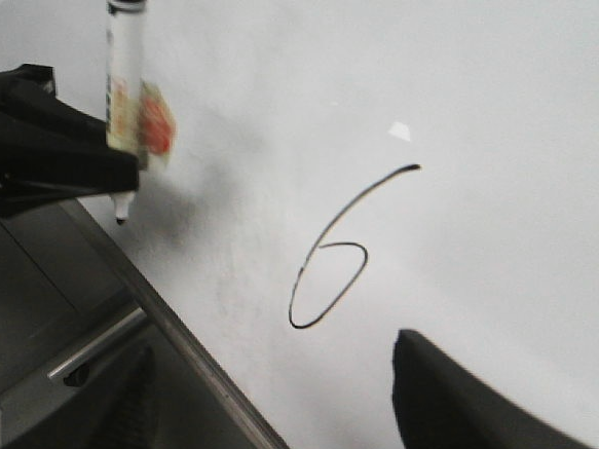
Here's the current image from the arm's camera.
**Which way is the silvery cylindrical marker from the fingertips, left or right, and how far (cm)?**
7.2 to the left

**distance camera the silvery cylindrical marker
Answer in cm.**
24.8

